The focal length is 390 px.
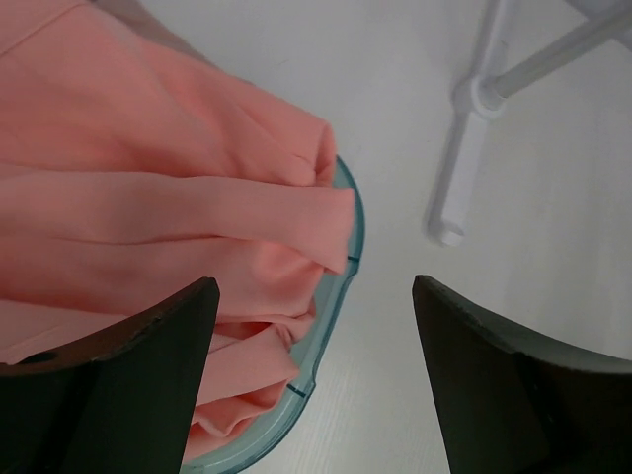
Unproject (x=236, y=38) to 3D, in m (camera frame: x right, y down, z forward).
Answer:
(-0.077, -0.187, 0.365)

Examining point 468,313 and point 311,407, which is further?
point 311,407

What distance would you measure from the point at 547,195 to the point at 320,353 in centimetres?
36.8

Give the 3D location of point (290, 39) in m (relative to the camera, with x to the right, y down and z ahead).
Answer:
(-0.027, -0.194, 0.384)

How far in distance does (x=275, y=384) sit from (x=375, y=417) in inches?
6.01

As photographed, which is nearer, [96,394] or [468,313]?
[96,394]

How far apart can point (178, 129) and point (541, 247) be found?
1.383 feet

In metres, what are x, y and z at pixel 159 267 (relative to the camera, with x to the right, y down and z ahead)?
(-0.086, 0.018, 0.209)

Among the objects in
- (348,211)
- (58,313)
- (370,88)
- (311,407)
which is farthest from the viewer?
(370,88)

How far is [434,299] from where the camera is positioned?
0.123 meters

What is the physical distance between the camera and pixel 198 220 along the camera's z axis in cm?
21.9

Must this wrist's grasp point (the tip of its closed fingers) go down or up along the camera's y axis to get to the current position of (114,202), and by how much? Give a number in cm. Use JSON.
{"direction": "up", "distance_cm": 3.4}

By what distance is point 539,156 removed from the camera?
472 mm

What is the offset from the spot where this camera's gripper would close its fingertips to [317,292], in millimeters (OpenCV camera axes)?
(2, 24, 126)

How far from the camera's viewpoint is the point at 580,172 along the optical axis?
49.3 centimetres

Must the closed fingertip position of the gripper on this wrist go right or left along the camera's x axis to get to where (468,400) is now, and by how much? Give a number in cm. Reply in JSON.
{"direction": "right", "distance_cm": 4.0}

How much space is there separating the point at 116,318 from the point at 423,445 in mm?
312

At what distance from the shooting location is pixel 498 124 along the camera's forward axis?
17.99 inches

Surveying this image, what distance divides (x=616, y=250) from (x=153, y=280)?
55.8cm

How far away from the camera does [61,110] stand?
203mm

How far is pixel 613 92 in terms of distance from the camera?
544 millimetres

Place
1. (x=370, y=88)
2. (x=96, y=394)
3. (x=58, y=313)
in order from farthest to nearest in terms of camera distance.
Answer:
1. (x=370, y=88)
2. (x=58, y=313)
3. (x=96, y=394)

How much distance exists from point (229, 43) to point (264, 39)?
0.115ft

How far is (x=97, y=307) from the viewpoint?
195 mm

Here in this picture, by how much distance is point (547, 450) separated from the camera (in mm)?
66

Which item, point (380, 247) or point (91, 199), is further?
point (380, 247)

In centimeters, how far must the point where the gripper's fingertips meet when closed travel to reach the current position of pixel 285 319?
9.9
